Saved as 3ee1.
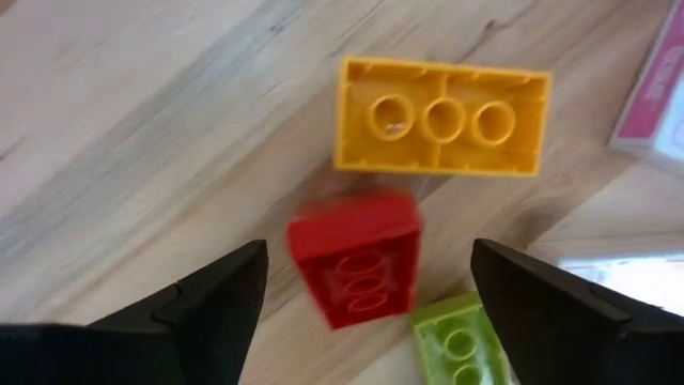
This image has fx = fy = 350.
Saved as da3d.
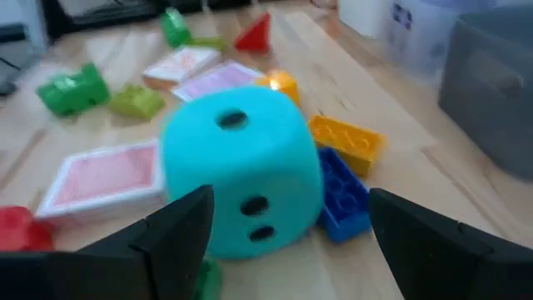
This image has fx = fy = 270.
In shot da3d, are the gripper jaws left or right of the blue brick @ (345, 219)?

left

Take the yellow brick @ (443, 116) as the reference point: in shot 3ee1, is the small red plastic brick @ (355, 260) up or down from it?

down

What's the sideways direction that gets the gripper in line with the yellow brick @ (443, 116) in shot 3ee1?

right

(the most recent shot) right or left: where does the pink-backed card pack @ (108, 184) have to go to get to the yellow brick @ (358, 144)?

right

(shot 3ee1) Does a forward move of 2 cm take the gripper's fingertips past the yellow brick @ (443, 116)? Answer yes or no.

yes

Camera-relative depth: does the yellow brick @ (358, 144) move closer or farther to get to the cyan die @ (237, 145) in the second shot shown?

closer

